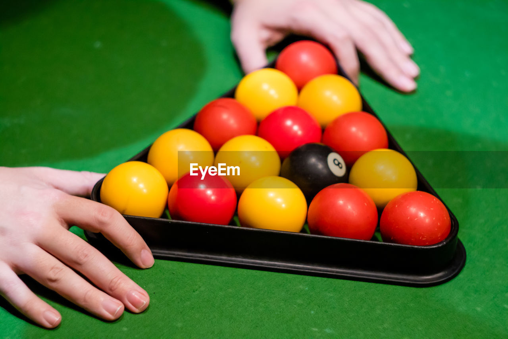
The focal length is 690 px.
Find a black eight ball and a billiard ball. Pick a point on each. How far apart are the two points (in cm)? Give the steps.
Black eight ball: pixel (314, 168), depth ≈ 53.5 cm
Billiard ball: pixel (343, 213), depth ≈ 50.1 cm
Offset in the image plane ≈ 3.7 cm
Depth offset = 53.5 - 50.1 = 3.4 cm
Distance = sqrt(offset in the image plane^2 + depth offset^2) = sqrt(3.7^2 + 3.4^2) = 5.0 cm
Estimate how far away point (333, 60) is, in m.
0.692
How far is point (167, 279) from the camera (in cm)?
49.8
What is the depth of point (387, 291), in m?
0.491
